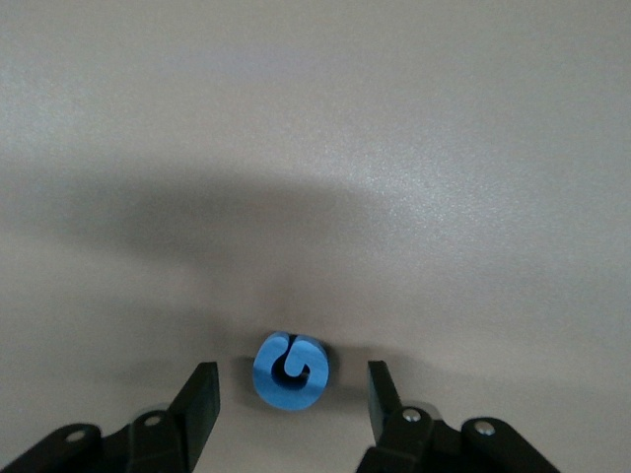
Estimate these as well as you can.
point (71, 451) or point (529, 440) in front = point (71, 451)
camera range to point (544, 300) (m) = 0.160
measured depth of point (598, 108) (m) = 0.153
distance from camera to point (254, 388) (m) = 0.163
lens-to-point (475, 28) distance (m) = 0.150
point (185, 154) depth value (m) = 0.154
